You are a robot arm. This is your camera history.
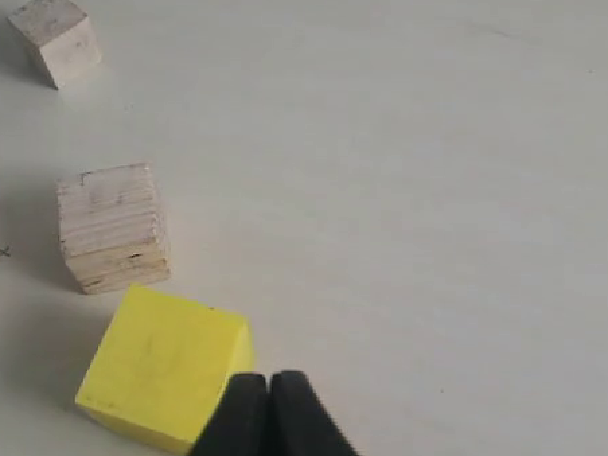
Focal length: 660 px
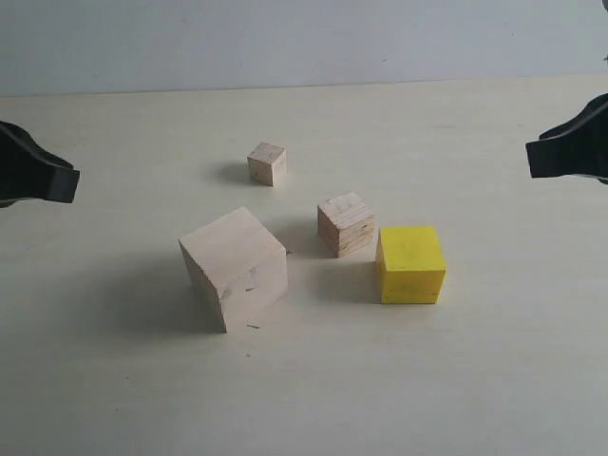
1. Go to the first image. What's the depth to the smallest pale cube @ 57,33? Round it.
Its depth is about 41cm.
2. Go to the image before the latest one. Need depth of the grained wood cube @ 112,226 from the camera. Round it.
It's about 34cm away.
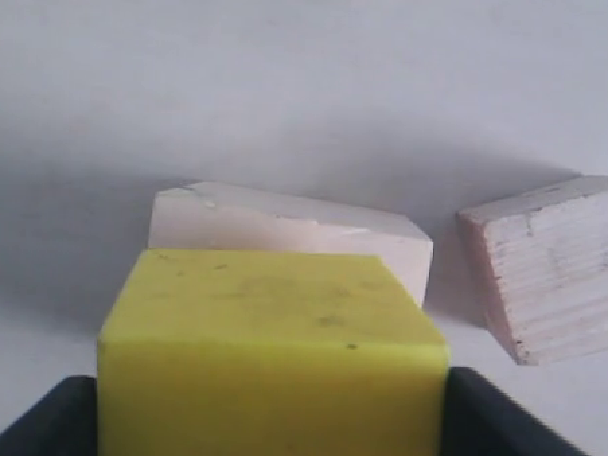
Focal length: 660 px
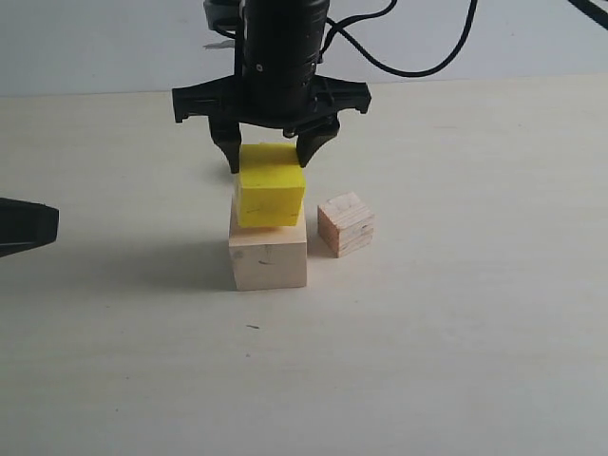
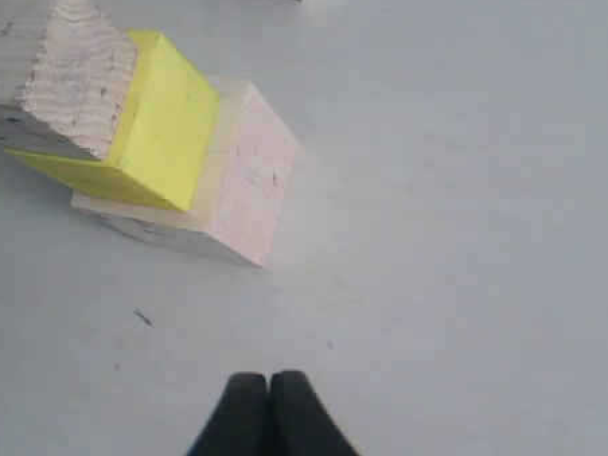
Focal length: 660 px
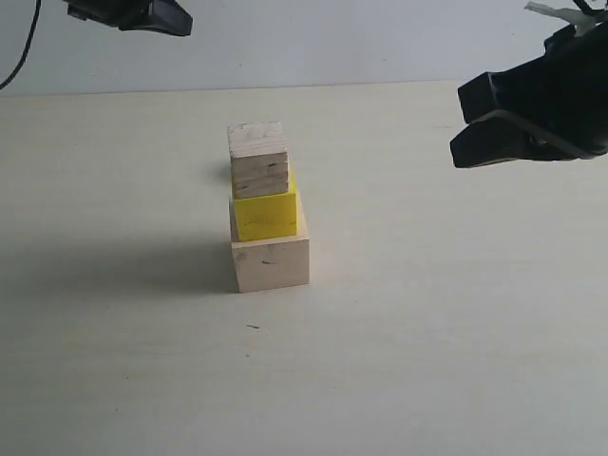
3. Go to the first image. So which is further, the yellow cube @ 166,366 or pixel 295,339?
Pixel 295,339 is the farther one.
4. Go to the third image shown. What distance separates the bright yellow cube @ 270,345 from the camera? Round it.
About 10cm from the camera.
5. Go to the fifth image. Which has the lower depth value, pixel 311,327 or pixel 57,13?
Pixel 57,13 is nearer.
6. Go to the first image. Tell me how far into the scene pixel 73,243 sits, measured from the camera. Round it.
It's 33cm away.
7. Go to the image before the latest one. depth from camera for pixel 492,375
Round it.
It's 32cm away.
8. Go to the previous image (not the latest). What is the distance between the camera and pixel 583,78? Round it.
I'd say 35cm.
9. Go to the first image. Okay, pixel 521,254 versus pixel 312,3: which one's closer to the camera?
The closer one is pixel 521,254.
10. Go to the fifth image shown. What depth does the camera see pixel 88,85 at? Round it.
Its depth is about 24cm.
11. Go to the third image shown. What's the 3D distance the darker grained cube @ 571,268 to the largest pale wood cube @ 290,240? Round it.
Roughly 9cm.
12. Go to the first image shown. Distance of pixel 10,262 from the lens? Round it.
Roughly 38cm.
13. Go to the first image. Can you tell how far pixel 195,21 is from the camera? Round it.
Looks like 47cm.
